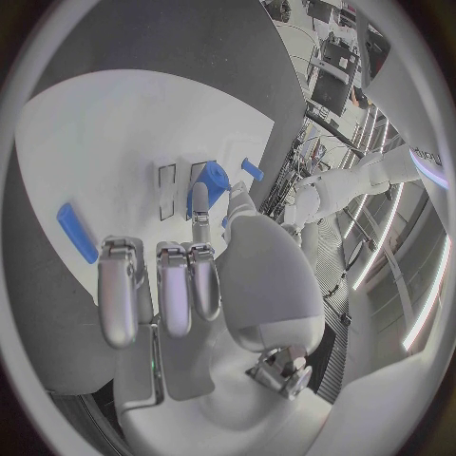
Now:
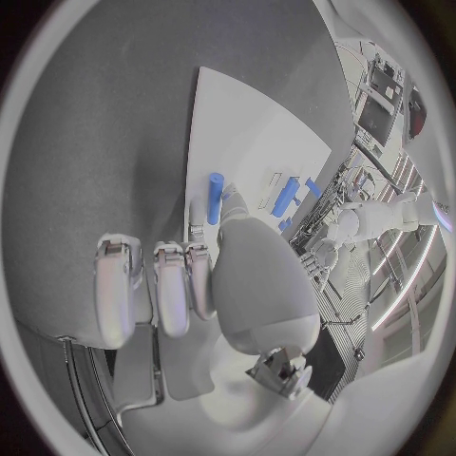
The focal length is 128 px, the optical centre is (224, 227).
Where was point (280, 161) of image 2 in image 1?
[177, 149]
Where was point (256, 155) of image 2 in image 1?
[122, 158]
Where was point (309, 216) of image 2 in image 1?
[267, 200]
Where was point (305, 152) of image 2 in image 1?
[225, 128]
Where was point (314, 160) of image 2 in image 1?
[249, 136]
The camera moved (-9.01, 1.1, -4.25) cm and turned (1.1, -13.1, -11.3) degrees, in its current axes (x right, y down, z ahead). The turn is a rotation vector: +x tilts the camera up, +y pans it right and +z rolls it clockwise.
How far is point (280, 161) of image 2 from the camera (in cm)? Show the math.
Match in image 1: (177, 149)
Lens distortion: too large to triangulate
Depth by eye ≈ 16.8 cm
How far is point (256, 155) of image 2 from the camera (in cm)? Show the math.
Match in image 1: (122, 158)
Lens distortion: too large to triangulate
Depth by eye ≈ 13.8 cm
